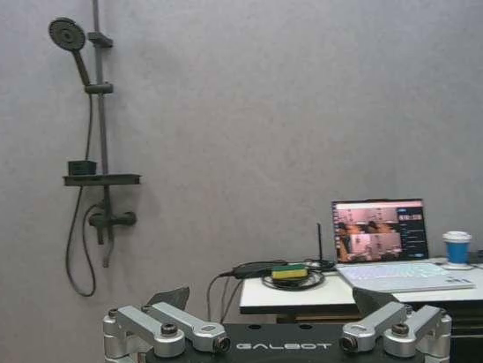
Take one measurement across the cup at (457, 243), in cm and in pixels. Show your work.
Real size ~ 12.0 cm
Edges: (457, 230), (457, 264)
Size in pixels = 264 - 230 = 34 px
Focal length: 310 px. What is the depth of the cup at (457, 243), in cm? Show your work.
Depth = focal length * real size / size in pixels = 310 * 12.0 / 34 = 109.4 cm
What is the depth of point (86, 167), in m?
1.15
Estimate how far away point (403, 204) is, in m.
1.10
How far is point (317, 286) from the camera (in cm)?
93.4
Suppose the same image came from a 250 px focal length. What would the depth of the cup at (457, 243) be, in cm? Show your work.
Depth = focal length * real size / size in pixels = 250 * 12.0 / 34 = 88.2 cm
